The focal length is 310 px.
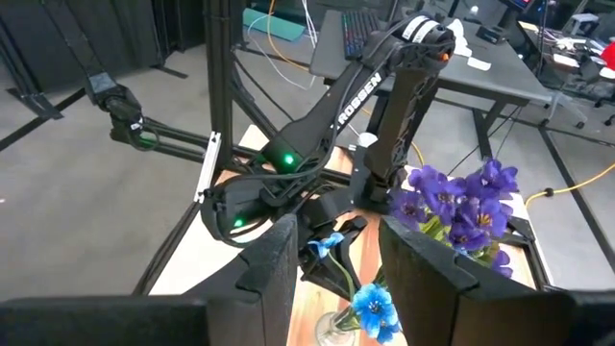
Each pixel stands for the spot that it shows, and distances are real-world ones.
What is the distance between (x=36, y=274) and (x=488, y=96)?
6.039ft

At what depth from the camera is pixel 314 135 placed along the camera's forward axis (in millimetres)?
413

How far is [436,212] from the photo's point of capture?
25.2cm

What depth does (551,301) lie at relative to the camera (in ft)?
0.13

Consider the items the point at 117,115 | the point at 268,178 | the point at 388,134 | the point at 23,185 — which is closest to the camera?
the point at 268,178

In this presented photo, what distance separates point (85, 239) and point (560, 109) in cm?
412.2

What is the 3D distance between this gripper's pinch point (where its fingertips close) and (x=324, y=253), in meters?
0.29

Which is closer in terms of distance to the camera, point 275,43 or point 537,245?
point 537,245

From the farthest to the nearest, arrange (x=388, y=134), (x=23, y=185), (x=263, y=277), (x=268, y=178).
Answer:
1. (x=23, y=185)
2. (x=388, y=134)
3. (x=268, y=178)
4. (x=263, y=277)

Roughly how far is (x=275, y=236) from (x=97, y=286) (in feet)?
5.04

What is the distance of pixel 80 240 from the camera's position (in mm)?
1387

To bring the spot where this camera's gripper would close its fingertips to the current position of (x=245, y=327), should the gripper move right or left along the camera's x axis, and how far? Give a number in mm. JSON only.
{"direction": "left", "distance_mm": 21}

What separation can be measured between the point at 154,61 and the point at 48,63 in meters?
0.71

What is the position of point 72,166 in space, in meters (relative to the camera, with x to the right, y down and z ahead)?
(-1.303, -0.035, 1.658)

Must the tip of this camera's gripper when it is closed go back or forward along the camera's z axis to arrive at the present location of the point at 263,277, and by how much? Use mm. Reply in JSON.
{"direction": "back", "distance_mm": 45}

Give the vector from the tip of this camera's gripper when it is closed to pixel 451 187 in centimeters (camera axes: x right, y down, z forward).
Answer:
(10.3, -0.6, 14.6)

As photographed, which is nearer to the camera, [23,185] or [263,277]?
[263,277]

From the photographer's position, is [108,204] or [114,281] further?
[108,204]

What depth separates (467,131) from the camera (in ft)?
8.41

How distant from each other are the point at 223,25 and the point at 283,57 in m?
2.62

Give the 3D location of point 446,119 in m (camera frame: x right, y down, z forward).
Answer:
(1.128, -0.455, 2.631)

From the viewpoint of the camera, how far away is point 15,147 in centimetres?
168.3

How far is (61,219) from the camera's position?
143.9 cm

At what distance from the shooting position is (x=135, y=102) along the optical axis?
0.69 m

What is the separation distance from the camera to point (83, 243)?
1.38 metres

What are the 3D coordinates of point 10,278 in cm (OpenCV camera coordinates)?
(-121.3, 42.0, 122.9)

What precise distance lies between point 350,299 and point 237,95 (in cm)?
41.2
